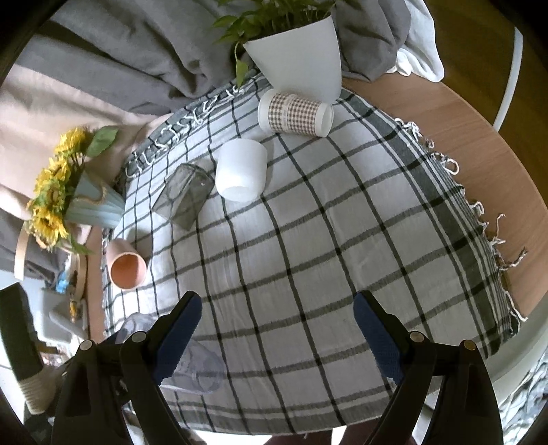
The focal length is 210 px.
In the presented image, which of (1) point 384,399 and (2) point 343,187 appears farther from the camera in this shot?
(2) point 343,187

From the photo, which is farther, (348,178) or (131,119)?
(131,119)

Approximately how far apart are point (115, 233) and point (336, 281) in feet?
1.746

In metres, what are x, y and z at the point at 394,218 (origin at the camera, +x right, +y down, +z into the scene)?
(0.129, -0.018, 0.205)

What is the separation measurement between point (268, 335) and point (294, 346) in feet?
0.108

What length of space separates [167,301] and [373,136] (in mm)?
391

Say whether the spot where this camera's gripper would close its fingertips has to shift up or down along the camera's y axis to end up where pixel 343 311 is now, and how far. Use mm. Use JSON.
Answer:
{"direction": "down", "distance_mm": 41}

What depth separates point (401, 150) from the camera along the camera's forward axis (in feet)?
0.732

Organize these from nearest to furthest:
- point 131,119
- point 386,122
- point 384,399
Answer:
point 384,399 → point 386,122 → point 131,119

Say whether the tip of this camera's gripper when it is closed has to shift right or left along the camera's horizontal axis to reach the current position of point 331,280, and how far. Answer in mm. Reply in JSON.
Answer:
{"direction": "right", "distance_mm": 56}

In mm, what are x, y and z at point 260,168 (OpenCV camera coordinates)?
(-20, -82, 251)

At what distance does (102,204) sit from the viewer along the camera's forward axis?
378 millimetres

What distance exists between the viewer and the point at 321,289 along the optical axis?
214 millimetres

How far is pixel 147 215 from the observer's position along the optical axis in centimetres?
38.6

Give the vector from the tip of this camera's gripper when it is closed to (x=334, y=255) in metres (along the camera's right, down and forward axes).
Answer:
(0.061, -0.015, 0.090)

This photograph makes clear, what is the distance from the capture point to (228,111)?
0.393m

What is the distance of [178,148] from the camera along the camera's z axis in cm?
41.8

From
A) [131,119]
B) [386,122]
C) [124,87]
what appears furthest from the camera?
[131,119]

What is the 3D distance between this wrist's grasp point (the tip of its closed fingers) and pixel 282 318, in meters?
0.105

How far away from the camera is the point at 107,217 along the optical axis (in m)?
0.406

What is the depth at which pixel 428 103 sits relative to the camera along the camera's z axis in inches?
9.14

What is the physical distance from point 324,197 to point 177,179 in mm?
219

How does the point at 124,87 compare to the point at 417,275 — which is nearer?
the point at 417,275

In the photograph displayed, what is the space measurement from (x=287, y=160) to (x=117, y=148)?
46.3cm

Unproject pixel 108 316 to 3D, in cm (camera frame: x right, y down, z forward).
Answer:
(-39.4, 19.0, 35.0)

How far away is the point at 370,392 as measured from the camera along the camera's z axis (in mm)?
155

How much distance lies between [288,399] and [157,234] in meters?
0.345
